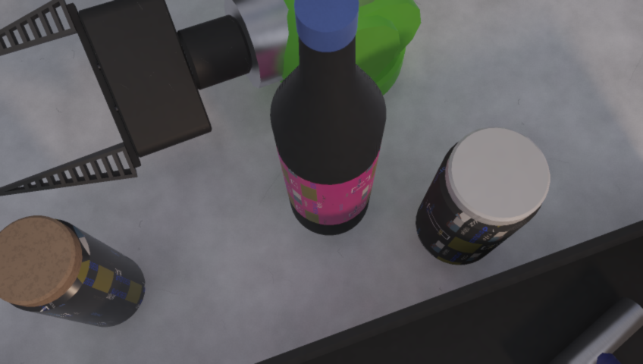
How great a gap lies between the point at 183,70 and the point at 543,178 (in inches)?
11.16

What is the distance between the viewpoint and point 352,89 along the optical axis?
1.071 ft

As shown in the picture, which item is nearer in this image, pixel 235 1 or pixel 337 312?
pixel 235 1

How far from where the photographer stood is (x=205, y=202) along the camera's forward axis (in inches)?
21.76

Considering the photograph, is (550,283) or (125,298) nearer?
(125,298)

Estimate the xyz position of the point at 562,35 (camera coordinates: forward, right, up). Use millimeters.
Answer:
(604, 252, 154)

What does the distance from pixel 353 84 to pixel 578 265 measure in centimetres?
32.0

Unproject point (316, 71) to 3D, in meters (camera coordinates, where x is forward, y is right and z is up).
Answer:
(0.298, -0.003, 0.057)

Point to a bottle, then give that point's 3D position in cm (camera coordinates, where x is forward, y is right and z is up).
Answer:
(328, 120), at (33.5, 0.4, 3.5)

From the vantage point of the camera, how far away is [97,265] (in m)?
0.415

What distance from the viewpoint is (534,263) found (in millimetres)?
408

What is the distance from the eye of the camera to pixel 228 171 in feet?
1.844

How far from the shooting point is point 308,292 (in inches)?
20.61

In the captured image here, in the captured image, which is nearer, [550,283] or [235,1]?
[235,1]

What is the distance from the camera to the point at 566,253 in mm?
410

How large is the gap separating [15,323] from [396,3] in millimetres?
434

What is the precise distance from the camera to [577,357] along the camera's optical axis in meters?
0.473

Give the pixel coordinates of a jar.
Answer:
(67, 273)

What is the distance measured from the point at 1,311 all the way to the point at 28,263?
0.596 ft
